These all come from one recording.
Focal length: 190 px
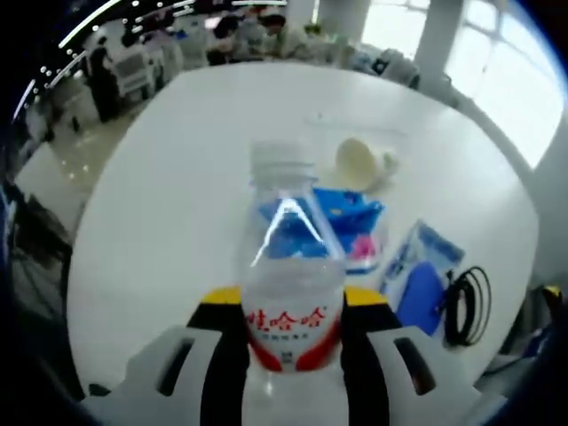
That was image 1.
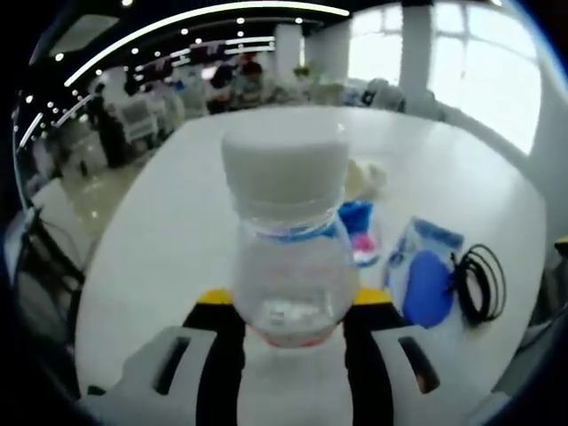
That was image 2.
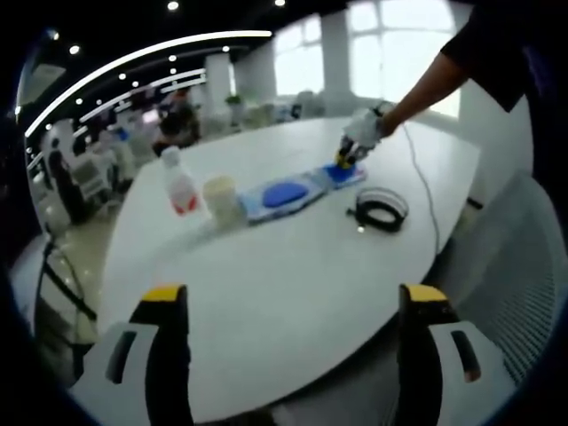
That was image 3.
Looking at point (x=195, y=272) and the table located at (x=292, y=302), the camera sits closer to the table located at (x=292, y=302).
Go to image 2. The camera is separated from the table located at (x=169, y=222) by 26.2 centimeters.
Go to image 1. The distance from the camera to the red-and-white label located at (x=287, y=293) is 7.1 centimeters.
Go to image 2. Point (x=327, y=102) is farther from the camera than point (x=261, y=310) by 274.6 centimeters.
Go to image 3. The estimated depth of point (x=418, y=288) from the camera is 8.3 centimeters.
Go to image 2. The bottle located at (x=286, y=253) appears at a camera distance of 6.2 centimeters.
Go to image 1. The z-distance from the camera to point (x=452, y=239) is 23.1 centimeters.
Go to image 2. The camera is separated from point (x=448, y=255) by 19.3 centimeters.
